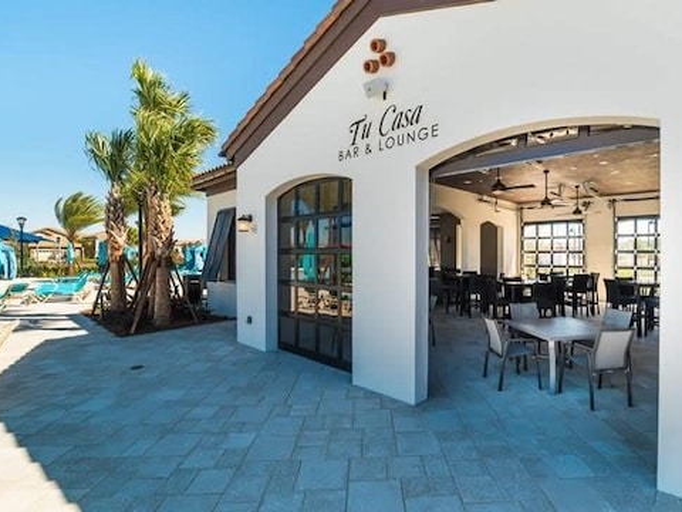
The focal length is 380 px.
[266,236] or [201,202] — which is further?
[201,202]

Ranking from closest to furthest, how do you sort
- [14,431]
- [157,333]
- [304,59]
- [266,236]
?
[14,431] → [304,59] → [266,236] → [157,333]

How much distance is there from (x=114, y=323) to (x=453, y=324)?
7.95 m

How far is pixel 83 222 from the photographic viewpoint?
74.8 ft

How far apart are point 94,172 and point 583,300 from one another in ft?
47.2

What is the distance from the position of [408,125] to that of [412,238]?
1268 millimetres

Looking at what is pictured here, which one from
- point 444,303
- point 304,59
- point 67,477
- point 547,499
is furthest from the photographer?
point 444,303

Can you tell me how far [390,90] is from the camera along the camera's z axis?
4.48 m

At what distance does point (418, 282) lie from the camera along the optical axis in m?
4.18

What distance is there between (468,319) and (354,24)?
7.16 metres

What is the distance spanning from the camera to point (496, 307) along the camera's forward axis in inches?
379

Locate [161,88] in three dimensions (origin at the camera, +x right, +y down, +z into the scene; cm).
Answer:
(-401, -379, 922)

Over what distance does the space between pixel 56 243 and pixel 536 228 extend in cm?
2930

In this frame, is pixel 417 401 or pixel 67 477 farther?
pixel 417 401

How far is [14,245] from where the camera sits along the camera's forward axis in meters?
25.1

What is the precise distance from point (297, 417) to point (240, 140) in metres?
5.15

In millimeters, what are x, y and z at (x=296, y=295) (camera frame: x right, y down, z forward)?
(-714, 656, 6552)

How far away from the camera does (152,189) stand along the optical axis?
889 centimetres

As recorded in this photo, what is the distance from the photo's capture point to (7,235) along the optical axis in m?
14.1

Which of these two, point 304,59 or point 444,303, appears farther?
point 444,303

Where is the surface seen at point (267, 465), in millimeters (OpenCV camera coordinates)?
(-556, 1645, 3091)

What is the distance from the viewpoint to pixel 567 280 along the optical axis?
33.8 feet

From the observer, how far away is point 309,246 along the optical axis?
6.22 m
